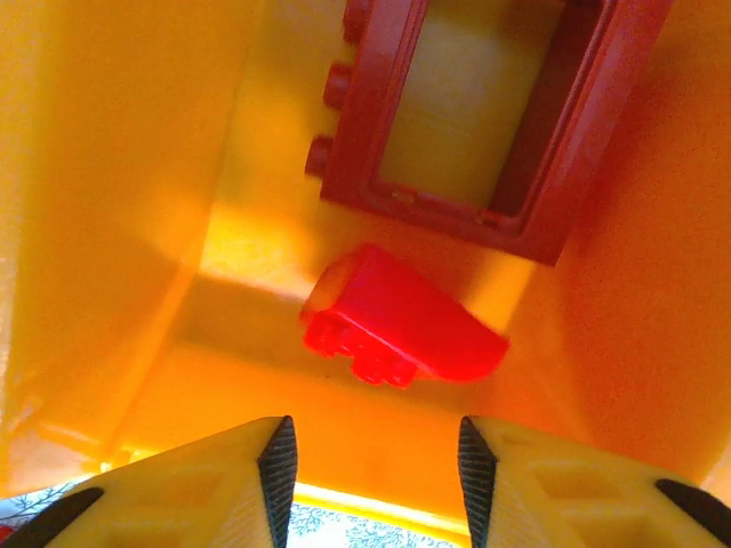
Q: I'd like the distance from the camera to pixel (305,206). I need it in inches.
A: 5.1 inches
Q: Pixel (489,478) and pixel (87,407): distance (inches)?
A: 3.3 inches
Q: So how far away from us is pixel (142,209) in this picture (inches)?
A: 3.4 inches
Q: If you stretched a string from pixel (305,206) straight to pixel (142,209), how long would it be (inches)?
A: 2.0 inches
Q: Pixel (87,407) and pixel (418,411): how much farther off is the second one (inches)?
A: 2.2 inches
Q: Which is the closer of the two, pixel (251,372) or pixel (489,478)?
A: pixel (489,478)
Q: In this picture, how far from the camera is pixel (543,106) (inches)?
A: 4.2 inches
